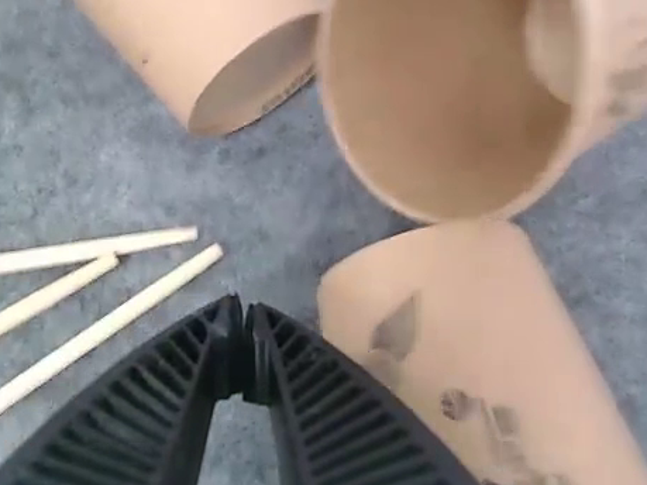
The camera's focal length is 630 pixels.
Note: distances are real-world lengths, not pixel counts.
- Estimate the distance that separates pixel (x=45, y=172) and pixel (x=460, y=322).
- approximately 0.134 m
- does pixel (x=361, y=353) sit closer to the lens than pixel (x=503, y=16) does
- yes
- How long would a straight line from pixel (x=361, y=353) to pixel (x=503, y=16) be?
- approximately 0.118 m
- Range to pixel (x=584, y=205)?
- approximately 0.199 m
- From the camera's point of view, how much farther is pixel (x=62, y=144) than pixel (x=324, y=65)?
- approximately 0.035 m
- Which is closer to where the photo was taken from, pixel (x=460, y=322) or pixel (x=45, y=172)?
- pixel (x=460, y=322)
